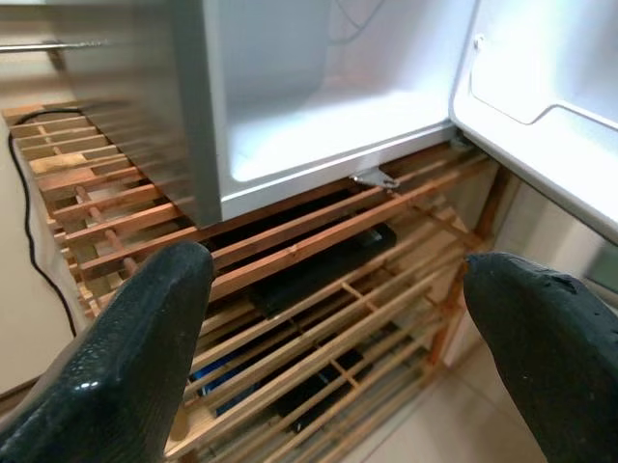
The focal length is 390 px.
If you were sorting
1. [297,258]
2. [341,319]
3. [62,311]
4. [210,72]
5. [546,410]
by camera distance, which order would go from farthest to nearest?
[62,311] → [341,319] → [297,258] → [210,72] → [546,410]

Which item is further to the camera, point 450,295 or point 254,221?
point 450,295

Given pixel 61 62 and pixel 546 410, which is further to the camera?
pixel 61 62

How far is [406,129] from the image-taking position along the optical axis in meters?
0.52

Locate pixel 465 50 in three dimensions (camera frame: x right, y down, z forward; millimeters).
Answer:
(203, -230, 506)

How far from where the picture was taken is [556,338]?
0.226 feet

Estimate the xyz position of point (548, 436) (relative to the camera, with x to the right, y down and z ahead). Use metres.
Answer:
(0.045, 0.040, 0.074)

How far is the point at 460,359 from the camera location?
985 millimetres

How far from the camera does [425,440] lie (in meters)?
0.85

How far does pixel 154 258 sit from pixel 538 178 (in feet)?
1.53

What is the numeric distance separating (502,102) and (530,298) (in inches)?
18.87

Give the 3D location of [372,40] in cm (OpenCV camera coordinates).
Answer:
(9.8, -29.4, 61.2)

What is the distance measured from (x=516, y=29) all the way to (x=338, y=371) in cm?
61.7

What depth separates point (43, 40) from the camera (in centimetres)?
54.9

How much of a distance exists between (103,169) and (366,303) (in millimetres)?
381

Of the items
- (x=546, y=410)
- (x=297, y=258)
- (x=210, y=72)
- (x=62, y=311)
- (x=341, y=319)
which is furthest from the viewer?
(x=62, y=311)

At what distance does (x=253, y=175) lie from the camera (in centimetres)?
38.1

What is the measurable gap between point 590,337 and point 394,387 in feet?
3.09

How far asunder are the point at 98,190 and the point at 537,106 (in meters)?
0.51

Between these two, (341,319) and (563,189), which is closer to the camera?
(563,189)

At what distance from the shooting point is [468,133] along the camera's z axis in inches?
20.30

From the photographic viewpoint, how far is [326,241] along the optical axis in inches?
15.12

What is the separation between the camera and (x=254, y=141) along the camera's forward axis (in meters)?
0.47
